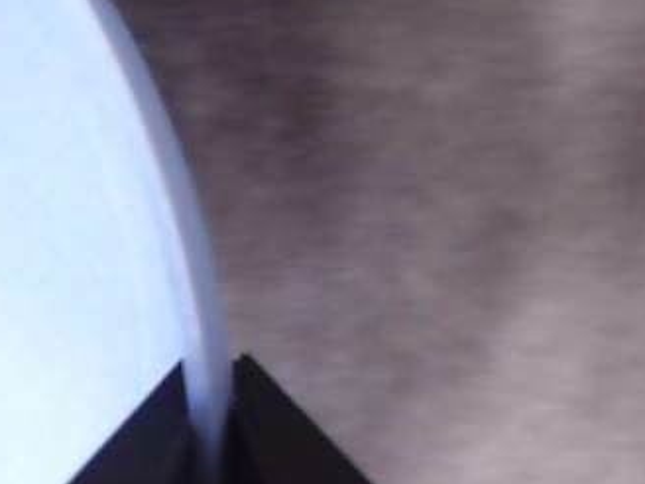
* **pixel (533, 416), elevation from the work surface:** 0.000 m.
